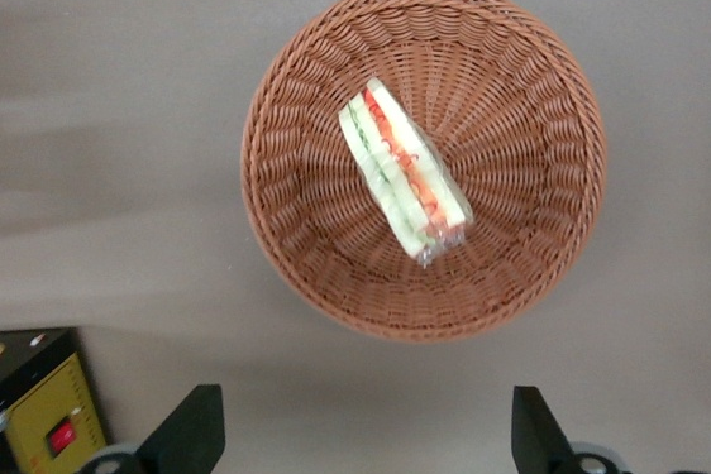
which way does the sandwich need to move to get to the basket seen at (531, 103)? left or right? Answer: right
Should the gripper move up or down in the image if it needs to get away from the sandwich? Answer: down
